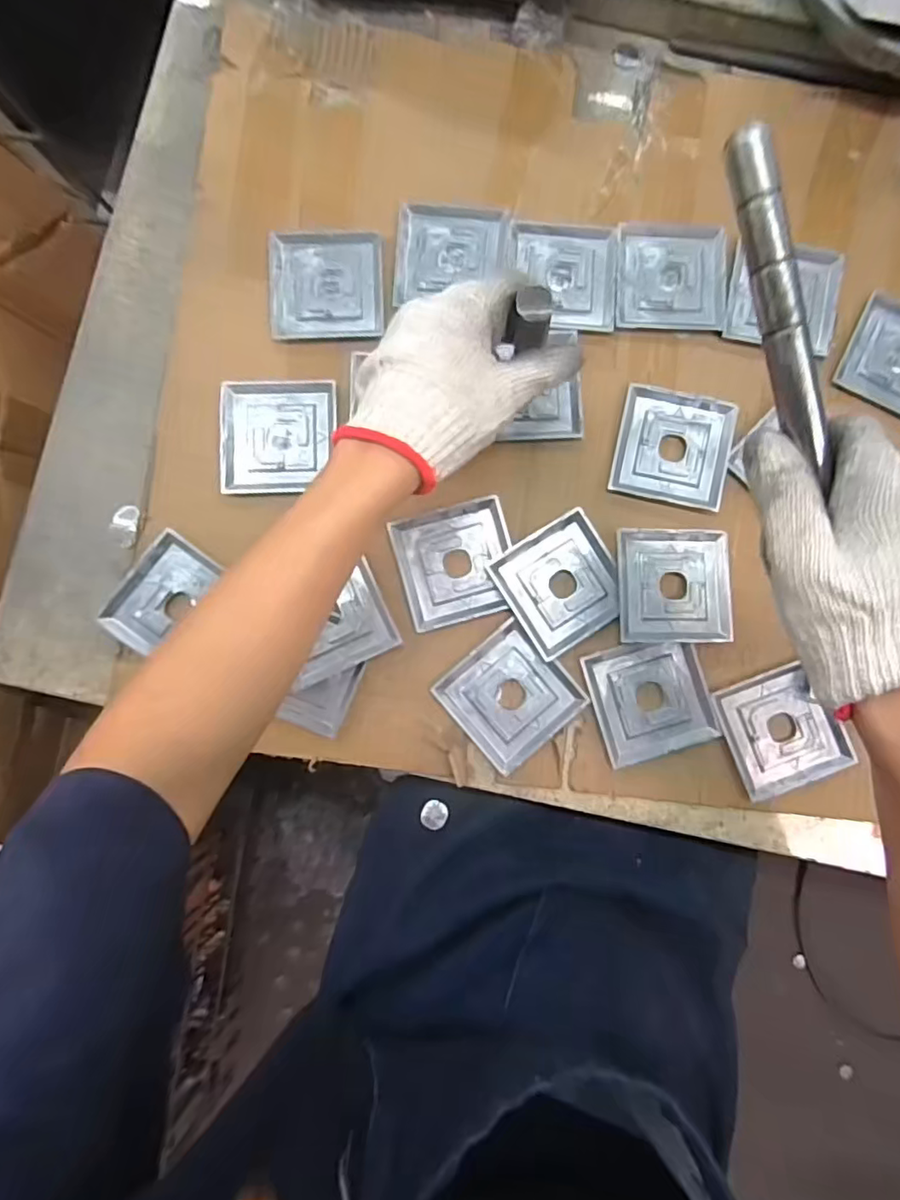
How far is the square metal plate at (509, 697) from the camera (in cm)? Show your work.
Edges: (472, 651), (550, 741)
Physical size ≈ 9.3 cm
Apparent size = √((550 − 472)² + (741 − 651)²) = 119 px
Focal length ≈ 590 px
Depth = focal length × physical size ÷ apparent size = 590 × 9.3 ÷ 119 = 46.1 cm
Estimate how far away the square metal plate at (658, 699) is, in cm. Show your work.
Edges: (633, 645), (667, 755)
Physical size ≈ 9.1 cm
Apparent size = √((667 − 633)² + (755 − 645)²) = 115 px
Depth = focal length × physical size ÷ apparent size = 590 × 9.1 ÷ 115 = 46.7 cm
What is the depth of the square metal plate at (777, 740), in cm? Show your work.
Edges: (761, 674), (806, 785)
Physical size ≈ 9.4 cm
Apparent size = √((806 − 761)² + (785 − 674)²) = 120 px
Depth = focal length × physical size ÷ apparent size = 590 × 9.4 ÷ 120 = 46.2 cm
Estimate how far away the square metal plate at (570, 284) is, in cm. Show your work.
Edges: (563, 225), (563, 330)
Physical size ≈ 8.8 cm
Apparent size = 330 − 225 = 105 px
Depth = focal length × physical size ÷ apparent size = 590 × 8.8 ÷ 105 = 49.4 cm
